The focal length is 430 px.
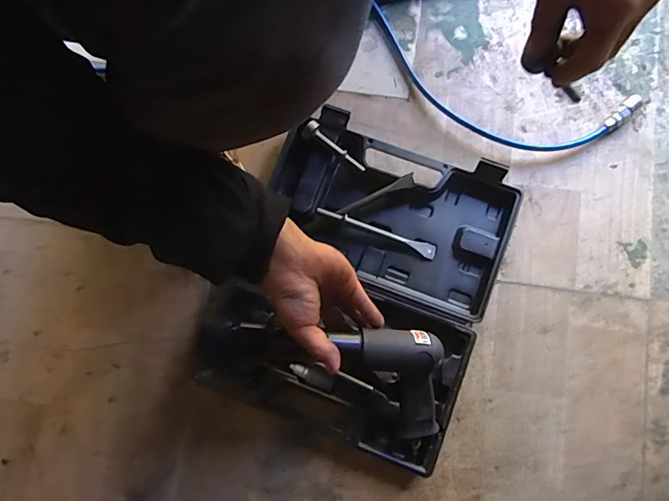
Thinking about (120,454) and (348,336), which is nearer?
(348,336)

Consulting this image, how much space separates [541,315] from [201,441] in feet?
1.62

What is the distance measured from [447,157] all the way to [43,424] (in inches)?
26.76

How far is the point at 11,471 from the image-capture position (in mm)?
598

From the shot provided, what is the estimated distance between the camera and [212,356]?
581 millimetres

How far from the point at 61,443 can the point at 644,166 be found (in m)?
0.91

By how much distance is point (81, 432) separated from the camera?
602mm

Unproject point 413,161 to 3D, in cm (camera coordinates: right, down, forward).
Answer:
(11.1, -12.6, 60.2)

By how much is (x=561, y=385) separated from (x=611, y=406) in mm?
69

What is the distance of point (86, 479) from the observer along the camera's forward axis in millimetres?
591

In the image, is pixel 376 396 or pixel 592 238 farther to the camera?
pixel 592 238

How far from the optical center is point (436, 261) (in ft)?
1.97

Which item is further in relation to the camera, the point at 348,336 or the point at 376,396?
the point at 376,396

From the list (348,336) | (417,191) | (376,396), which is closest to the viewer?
(348,336)

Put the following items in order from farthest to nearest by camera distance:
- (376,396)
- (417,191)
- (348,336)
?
(417,191)
(376,396)
(348,336)

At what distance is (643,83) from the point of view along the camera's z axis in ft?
2.07

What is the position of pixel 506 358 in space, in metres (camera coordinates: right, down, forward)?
(0.234, 0.147, 0.584)

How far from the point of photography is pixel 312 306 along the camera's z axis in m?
0.43

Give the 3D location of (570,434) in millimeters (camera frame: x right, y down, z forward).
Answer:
(312, 243, 567)

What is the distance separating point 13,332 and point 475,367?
658 millimetres

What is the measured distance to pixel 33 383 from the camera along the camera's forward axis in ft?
2.01

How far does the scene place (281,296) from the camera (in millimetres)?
427

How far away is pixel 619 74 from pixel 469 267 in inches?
14.68
